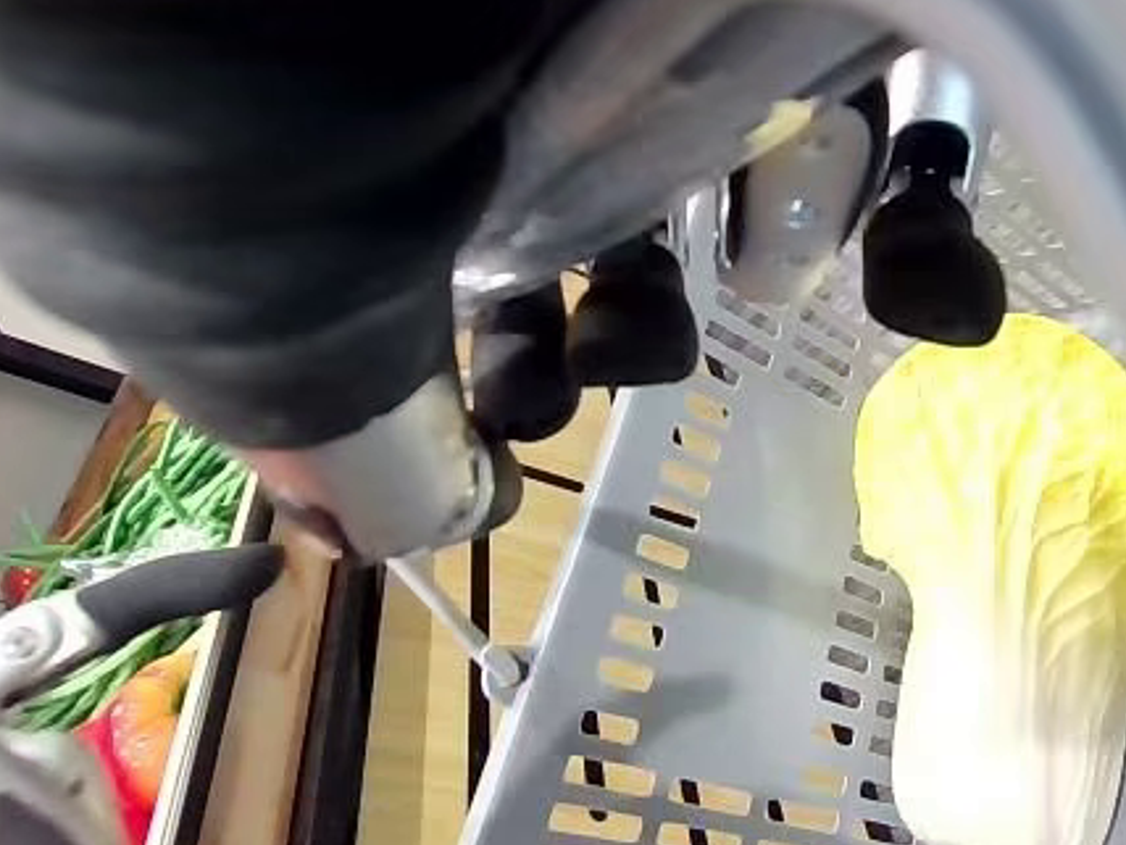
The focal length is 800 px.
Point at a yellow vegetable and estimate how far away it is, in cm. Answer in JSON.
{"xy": [1029, 496], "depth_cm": 24.4}
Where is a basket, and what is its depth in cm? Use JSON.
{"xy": [690, 754], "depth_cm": 25.3}
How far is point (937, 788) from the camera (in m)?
0.248
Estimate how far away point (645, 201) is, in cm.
8.5
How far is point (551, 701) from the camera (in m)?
0.232
